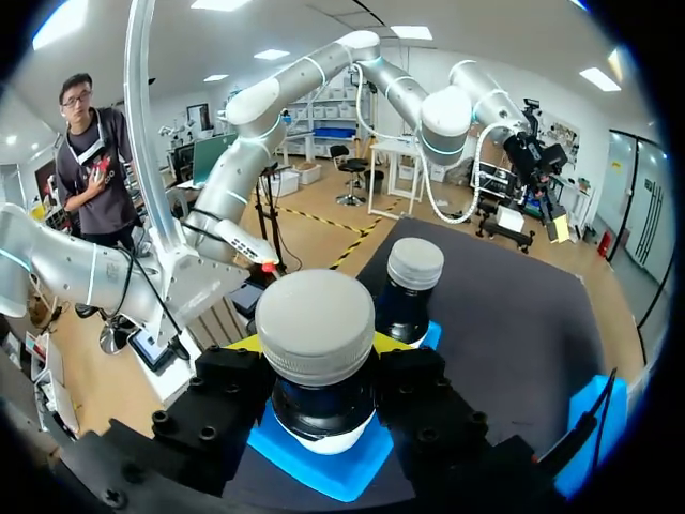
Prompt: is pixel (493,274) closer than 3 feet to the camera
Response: Yep.

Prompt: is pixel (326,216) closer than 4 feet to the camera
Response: Nope.

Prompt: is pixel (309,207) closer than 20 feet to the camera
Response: Yep.

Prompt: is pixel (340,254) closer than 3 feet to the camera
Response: Nope.

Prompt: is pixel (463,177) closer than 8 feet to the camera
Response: Nope.

